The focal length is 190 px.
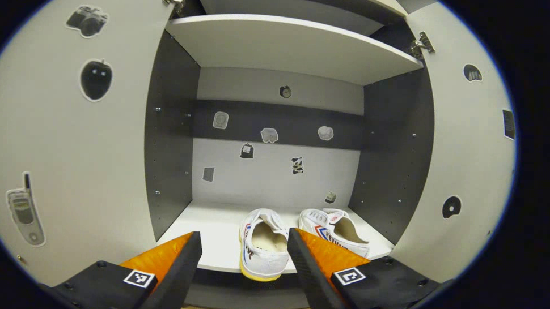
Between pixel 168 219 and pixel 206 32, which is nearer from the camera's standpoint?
pixel 206 32

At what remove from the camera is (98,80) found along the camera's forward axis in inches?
3.44

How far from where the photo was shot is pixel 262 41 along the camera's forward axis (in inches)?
11.40

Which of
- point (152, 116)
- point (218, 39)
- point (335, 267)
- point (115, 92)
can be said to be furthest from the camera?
point (218, 39)

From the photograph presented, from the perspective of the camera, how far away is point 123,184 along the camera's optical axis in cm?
14.7

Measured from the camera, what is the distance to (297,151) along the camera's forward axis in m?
0.509

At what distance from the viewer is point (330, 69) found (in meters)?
0.408

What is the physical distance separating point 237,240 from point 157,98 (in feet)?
1.119

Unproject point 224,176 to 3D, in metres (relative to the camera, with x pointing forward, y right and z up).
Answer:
(0.501, -0.142, -0.074)

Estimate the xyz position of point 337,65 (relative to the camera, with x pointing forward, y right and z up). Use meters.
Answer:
(0.375, 0.163, 0.241)

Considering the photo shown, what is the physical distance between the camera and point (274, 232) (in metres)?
0.288

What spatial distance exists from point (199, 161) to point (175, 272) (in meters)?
0.446

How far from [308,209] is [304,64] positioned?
0.407 meters

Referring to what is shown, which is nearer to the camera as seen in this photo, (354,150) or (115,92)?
(115,92)

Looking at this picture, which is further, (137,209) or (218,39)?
(218,39)

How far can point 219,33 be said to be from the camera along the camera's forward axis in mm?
251

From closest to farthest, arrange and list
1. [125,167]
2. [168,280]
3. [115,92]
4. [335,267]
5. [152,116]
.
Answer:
1. [168,280]
2. [335,267]
3. [115,92]
4. [125,167]
5. [152,116]

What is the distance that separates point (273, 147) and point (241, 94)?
0.187 metres

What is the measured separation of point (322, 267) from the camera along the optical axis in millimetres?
88

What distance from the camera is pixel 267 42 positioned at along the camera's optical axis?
294 millimetres

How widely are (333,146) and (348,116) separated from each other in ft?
0.374

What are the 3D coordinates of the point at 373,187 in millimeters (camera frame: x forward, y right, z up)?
(436, 274, -99)

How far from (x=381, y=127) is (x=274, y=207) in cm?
40.4
